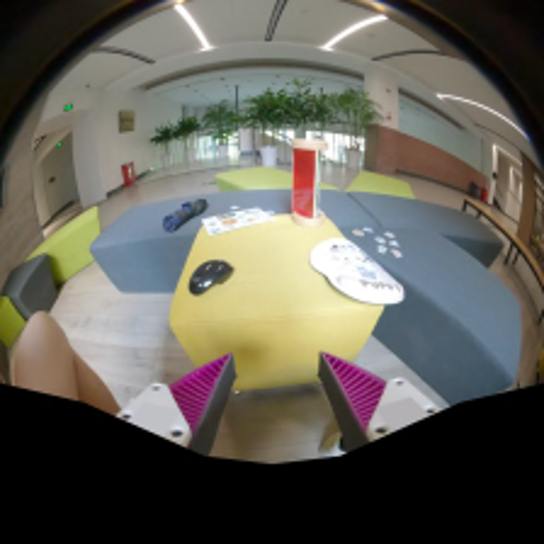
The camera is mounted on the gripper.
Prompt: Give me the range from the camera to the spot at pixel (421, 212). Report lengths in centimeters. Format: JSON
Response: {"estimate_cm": 91}

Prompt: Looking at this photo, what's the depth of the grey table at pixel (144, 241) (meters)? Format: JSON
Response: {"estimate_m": 0.73}

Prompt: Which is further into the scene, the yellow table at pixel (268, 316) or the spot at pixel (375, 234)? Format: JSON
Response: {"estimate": "spot at pixel (375, 234)"}

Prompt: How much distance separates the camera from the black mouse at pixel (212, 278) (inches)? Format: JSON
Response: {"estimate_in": 15}

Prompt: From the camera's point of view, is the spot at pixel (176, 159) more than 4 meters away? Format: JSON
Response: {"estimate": true}

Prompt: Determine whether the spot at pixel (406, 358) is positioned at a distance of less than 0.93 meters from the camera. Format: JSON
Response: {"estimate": true}

